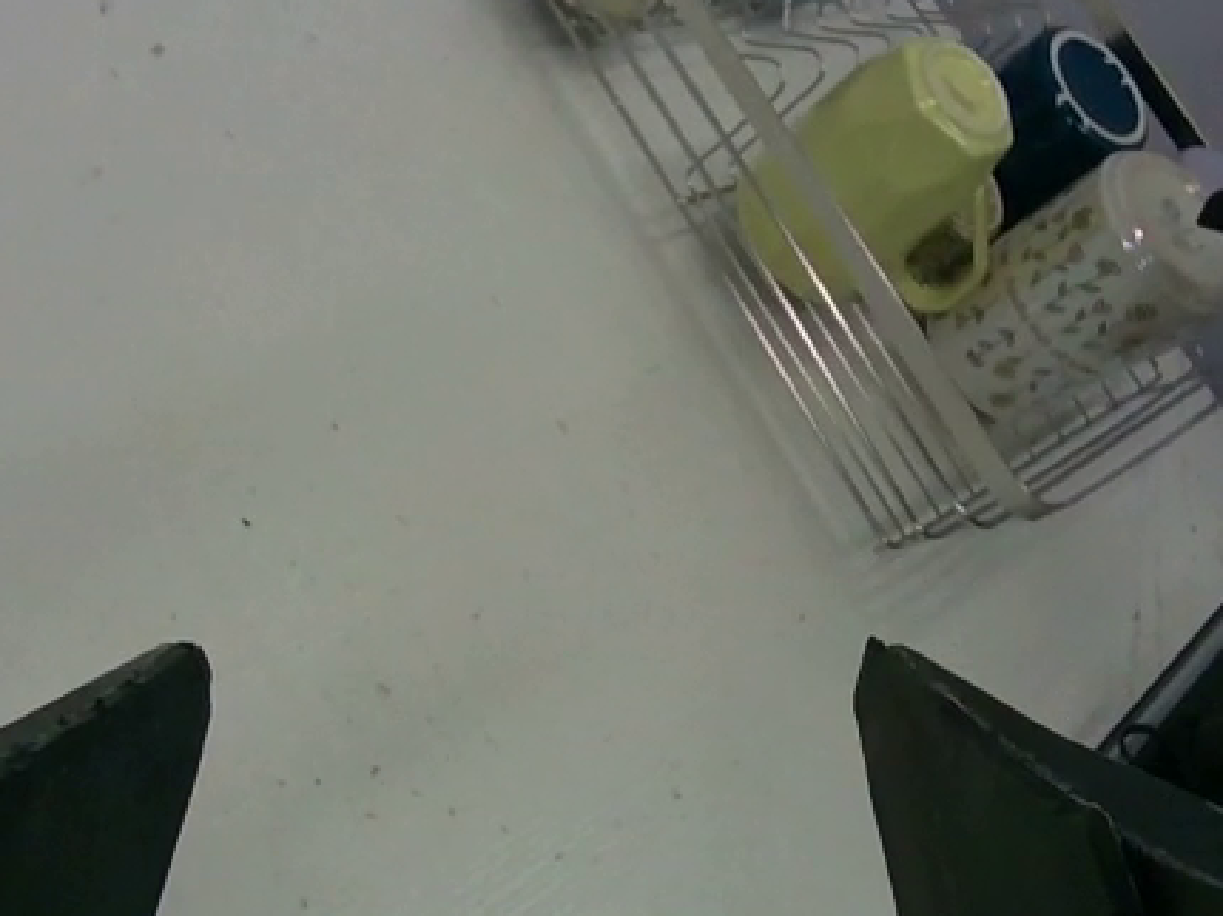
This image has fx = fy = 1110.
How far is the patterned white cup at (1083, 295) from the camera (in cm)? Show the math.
Real span ≈ 8.1 cm
Edge pixels: (1031, 216), (1127, 361)
Span in the image = √((1127 − 1031)² + (361 − 216)²) = 174 px
Depth = focal length × real span ÷ span in the image = 1110 × 8.1 ÷ 174 = 51.7 cm
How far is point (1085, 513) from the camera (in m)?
0.624
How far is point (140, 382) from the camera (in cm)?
40.5
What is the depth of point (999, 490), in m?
0.446
